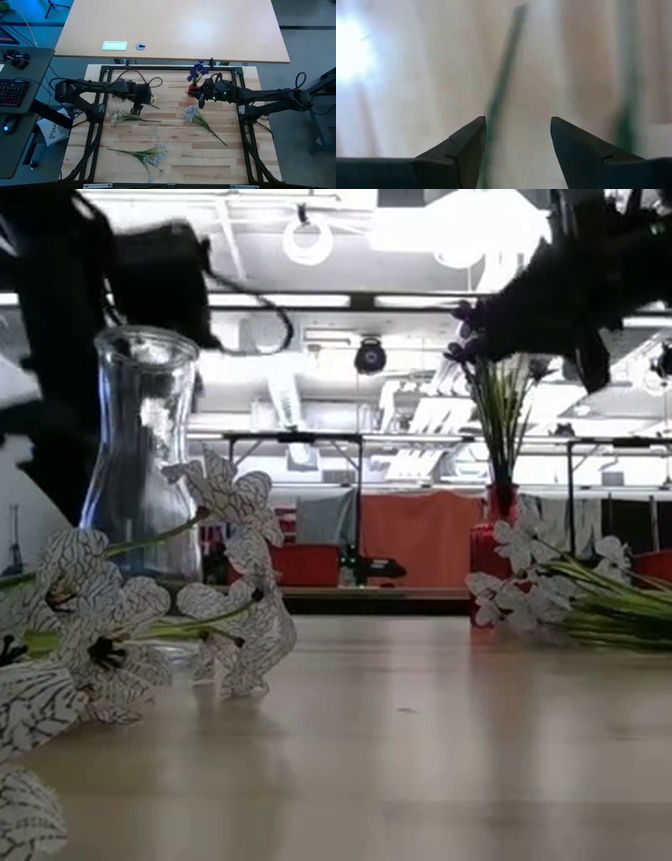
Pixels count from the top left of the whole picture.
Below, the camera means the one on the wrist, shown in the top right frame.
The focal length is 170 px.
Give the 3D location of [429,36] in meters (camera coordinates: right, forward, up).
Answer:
(-0.080, 0.180, 0.063)

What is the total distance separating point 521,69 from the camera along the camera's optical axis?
16.8 centimetres

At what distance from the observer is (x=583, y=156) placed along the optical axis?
70mm

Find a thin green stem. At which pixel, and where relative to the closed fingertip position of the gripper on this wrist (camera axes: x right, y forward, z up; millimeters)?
(503, 89), offset (-12, 64, 26)

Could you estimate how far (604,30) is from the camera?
5.87 inches

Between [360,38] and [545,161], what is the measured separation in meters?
0.251

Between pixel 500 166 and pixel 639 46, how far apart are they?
6.94 inches

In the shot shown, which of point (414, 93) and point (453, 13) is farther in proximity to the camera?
point (414, 93)

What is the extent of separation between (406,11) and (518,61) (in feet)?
0.432

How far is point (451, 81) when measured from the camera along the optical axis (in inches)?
7.20

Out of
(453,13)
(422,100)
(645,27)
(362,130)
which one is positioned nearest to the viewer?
(645,27)

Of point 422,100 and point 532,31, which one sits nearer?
point 532,31

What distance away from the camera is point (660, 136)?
0.153 m

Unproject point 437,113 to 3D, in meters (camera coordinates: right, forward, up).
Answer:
(-0.077, 0.192, -0.020)

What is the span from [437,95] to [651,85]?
8.17 inches

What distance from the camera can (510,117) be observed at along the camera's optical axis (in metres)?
0.177

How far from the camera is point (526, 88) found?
0.556 ft

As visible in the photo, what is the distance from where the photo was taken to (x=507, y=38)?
0.544 ft
